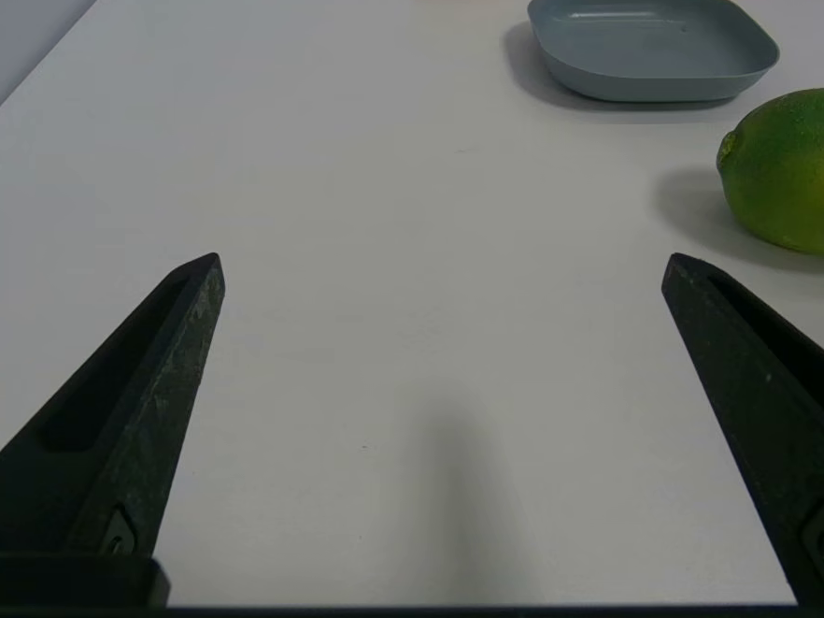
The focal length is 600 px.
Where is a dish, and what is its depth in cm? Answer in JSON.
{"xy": [648, 42], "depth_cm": 38.6}
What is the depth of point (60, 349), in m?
0.226
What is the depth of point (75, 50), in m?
0.417
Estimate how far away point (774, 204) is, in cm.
22.7
